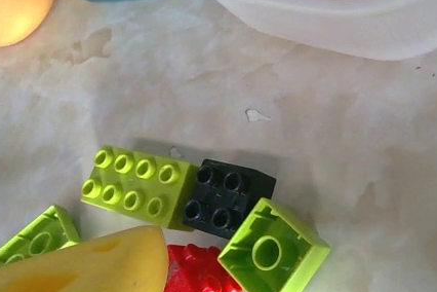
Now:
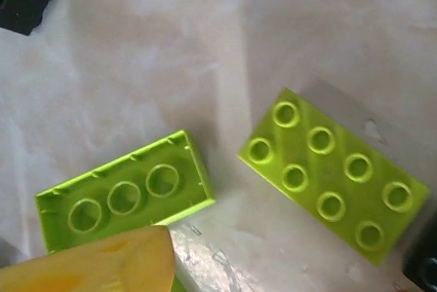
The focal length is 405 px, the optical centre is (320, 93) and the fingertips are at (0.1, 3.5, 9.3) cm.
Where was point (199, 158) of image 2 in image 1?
[67, 220]
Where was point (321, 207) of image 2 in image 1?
[125, 203]
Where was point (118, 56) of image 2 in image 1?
[21, 184]
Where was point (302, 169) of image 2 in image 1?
[113, 186]
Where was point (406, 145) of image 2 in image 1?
[194, 151]
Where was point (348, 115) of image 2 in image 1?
[158, 150]
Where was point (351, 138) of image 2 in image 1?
[142, 155]
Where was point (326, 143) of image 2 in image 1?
[125, 163]
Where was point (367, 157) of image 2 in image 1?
[149, 160]
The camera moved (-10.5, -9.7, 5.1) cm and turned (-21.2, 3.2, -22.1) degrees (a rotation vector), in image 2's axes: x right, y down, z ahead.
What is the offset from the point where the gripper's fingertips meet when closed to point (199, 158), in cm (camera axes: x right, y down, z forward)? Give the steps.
In image 1: (67, 220)
Lens distortion: small
Corrected for the turn = (67, 220) rotated by (21.2, -3.2, 22.1) degrees = (34, -40)
Disparity in y = -40 - 158 = -198 px
Pixels from centre = -40 - 93 = -133 px
Depth = (focal length * move down - pixels from centre * move ahead) / disparity = (405 * (-9.7) - (-133) * 5.1) / (-198) = (-3928.5 - (-678.3)) / (-198) = -3250.2 / (-198) = 16.4 cm
Right of the camera = (x - centre x) * depth / focal length = (199 - 320) * 16.4 / 405 = -4.9 cm
Down from the camera = (y - centre y) * depth / focal length = (158 - 93) * 16.4 / 405 = 2.6 cm
From the fingertips = (right, down, depth) - fingertips = (-4.9, 2.6, 16.4) - (0.1, 3.5, 9.3) = (-5.0, -0.9, 7.1) cm
Between the fingers? no
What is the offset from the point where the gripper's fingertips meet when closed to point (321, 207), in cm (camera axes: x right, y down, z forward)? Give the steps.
In image 1: (125, 203)
Lens distortion: small
Corrected for the turn = (125, 203) rotated by (21.2, -3.2, 22.1) degrees = (97, -33)
Disparity in y = -33 - 207 = -240 px
Pixels from centre = -33 - 93 = -126 px
Depth = (focal length * move down - pixels from centre * move ahead) / disparity = (405 * (-9.7) - (-126) * 5.1) / (-240) = (-3928.5 - (-642.6)) / (-240) = -3285.9 / (-240) = 13.7 cm
Right of the camera = (x - centre x) * depth / focal length = (321 - 320) * 13.7 / 405 = 0.0 cm
Down from the camera = (y - centre y) * depth / focal length = (207 - 93) * 13.7 / 405 = 3.9 cm
From the fingertips = (right, down, depth) - fingertips = (0.0, 3.9, 13.7) - (0.1, 3.5, 9.3) = (-0.1, 0.4, 4.4) cm
Between the fingers? no
